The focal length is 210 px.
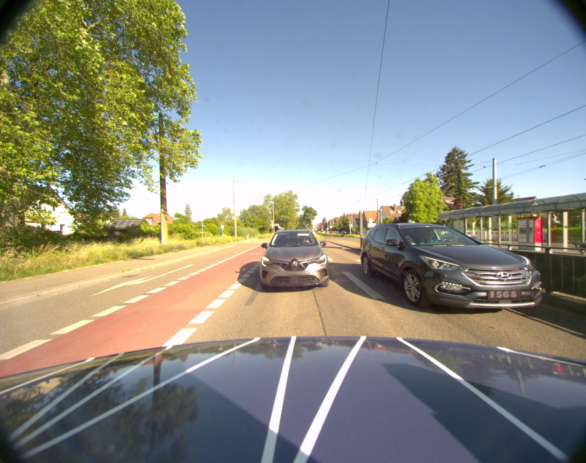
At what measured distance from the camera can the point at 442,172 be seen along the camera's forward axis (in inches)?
2818

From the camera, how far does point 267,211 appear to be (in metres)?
65.9

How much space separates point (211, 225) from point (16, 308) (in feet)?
104

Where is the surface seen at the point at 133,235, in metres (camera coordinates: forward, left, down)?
(29.01, 22.63, 0.26)

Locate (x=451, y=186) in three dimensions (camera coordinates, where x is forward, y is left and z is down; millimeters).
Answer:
(67022, -51268, -15342)

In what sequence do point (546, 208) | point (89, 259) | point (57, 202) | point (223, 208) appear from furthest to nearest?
point (223, 208) > point (546, 208) > point (89, 259) > point (57, 202)

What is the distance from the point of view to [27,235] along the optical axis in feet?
31.7

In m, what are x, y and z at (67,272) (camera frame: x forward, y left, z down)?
(8.15, 9.00, 1.54)

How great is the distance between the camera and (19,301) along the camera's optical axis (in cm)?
519

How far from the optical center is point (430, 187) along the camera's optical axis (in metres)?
40.7

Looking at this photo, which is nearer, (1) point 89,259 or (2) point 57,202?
(2) point 57,202

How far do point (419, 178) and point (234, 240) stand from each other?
1544 inches

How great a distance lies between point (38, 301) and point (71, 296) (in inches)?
26.0

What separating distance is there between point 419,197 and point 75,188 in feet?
156

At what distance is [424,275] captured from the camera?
143 inches

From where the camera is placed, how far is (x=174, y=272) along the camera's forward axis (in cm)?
894

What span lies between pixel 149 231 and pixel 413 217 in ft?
154

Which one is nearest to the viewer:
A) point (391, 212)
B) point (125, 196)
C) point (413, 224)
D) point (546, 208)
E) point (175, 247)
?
point (546, 208)

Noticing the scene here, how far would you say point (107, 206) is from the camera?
1270 centimetres

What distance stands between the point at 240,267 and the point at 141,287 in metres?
3.95

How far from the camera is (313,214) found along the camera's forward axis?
63946 mm

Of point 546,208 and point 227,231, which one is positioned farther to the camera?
point 227,231

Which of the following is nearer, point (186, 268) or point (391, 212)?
point (186, 268)
